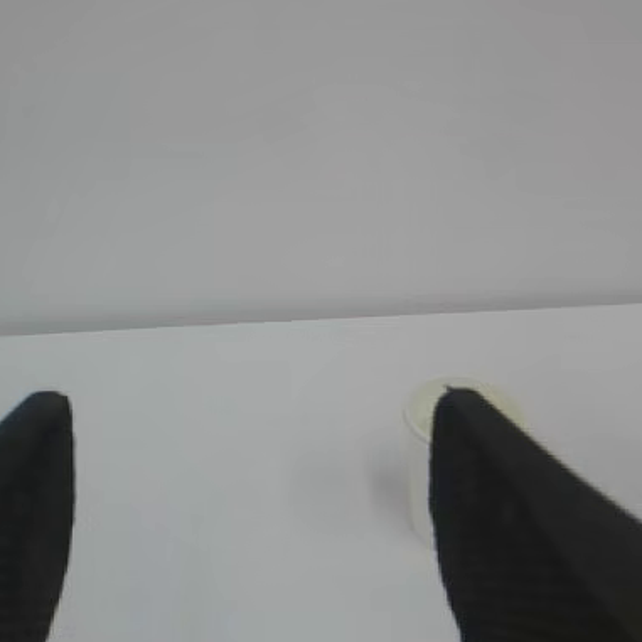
Is the paper cup @ 417,450 leftward or rightward of the gripper?
Right, that's it.
How far is the paper cup @ 417,450 in front of your fingers, counting only the direction they point?
Roughly 0.316m.
